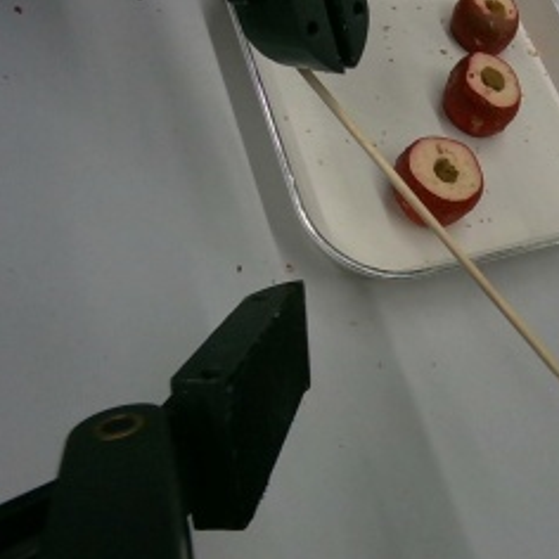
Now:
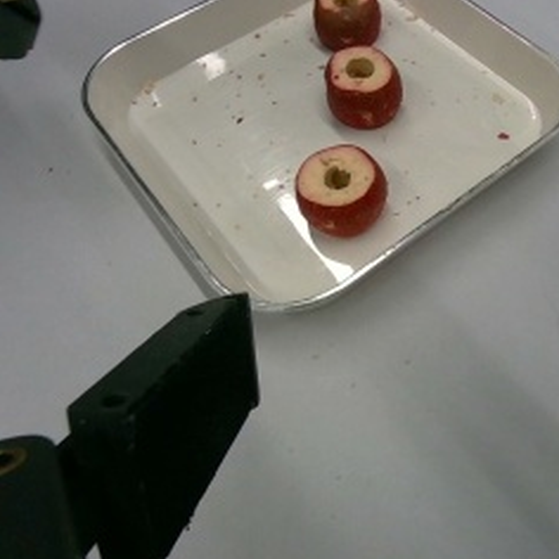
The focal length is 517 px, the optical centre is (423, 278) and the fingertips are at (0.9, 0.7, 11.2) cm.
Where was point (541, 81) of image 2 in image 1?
out of view
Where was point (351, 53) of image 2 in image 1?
[489, 60]
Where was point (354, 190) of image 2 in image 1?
[458, 190]
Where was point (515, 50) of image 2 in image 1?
out of view
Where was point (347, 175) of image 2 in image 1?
[454, 172]
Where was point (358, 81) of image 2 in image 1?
[488, 90]
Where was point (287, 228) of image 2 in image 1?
[367, 188]
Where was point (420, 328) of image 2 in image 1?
[455, 338]
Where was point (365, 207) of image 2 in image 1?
[459, 210]
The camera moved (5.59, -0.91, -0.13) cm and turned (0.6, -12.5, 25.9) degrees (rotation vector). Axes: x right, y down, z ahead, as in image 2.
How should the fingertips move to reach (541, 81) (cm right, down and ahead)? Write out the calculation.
In image 1: out of view, so can't triangulate
Depth by eye ≈ 20.4 cm
Right of the camera = (x − centre x) × depth / focal length = (541 − 423) × 20.4 / 517 = 4.7 cm
Down from the camera = (y − centre y) × depth / focal length = (81 − 278) × 20.4 / 517 = -7.8 cm
From the fingertips = (right, down, depth) − fingertips = (4.7, -7.8, 20.4) − (0.9, 0.7, 11.2) = (3.8, -8.5, 9.2) cm
Between the fingers? no
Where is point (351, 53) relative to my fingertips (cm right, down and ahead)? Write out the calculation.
In image 1: (489, 60)
Lens distortion: small
Corrected for the turn = (489, 60) rotated by (-0.6, 12.5, -25.9) degrees = (498, 27)
Parallax in x = 498 − 351 = 147 px
Pixels from centre = 498 − 423 = 75 px
Depth = (focal length × move right − pixels from centre × move ahead) / parallax = (517 × 5.59 − 75 × (-0.13)) / 147 = (2890.03 − (-9.75)) / 147 = 2899.78 / 147 = 19.7 cm
Right of the camera = (x − centre x) × depth / focal length = (351 − 423) × 19.7 / 517 = -2.7 cm
Down from the camera = (y − centre y) × depth / focal length = (53 − 278) × 19.7 / 517 = -8.6 cm
From the fingertips = (right, down, depth) − fingertips = (-2.7, -8.6, 19.7) − (0.9, 0.7, 11.2) = (-3.6, -9.3, 8.5) cm
Between the fingers? no
